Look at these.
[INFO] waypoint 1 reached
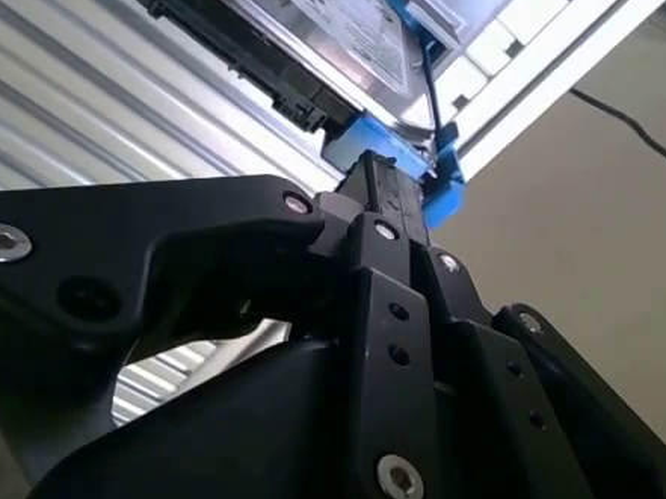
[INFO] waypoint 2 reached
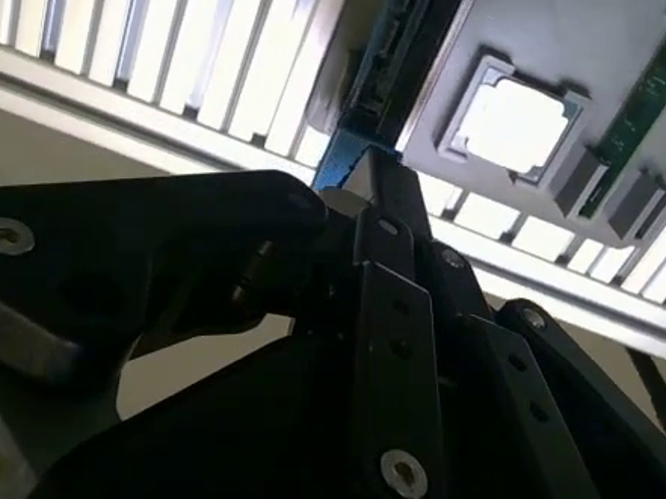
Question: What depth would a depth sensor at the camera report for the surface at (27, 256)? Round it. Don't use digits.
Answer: Eight centimetres.

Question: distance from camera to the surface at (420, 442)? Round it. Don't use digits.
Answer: Seven centimetres.

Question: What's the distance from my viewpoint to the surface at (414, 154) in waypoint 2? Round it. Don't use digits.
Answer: Thirty-four centimetres.

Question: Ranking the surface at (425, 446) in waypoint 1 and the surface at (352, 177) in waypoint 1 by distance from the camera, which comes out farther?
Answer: The surface at (352, 177) in waypoint 1.

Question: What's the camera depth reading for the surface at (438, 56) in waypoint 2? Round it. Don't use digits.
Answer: Sixteen centimetres.

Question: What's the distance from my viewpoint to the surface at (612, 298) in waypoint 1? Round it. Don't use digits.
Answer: One hundred sixty-one centimetres.

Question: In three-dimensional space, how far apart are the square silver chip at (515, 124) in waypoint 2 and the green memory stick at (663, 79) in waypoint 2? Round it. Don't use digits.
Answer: Seven centimetres.

